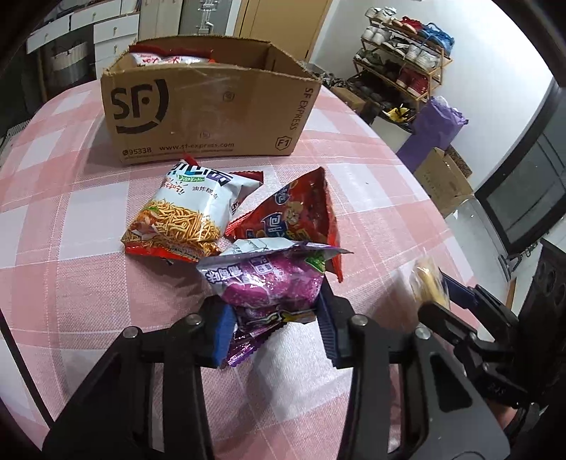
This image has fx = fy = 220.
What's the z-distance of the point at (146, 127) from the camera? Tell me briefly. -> The point at (146, 127) is at a depth of 0.180 meters.
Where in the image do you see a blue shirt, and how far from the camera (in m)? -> I can't find the blue shirt in this picture.
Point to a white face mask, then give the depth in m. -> No white face mask in view, so I can't say.
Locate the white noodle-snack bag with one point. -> (184, 216)
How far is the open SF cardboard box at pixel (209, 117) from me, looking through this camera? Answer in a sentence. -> In this image, the depth of the open SF cardboard box at pixel (209, 117) is roughly 0.200 meters.
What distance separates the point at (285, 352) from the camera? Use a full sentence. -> The distance from the camera to the point at (285, 352) comes out to 0.159 meters.
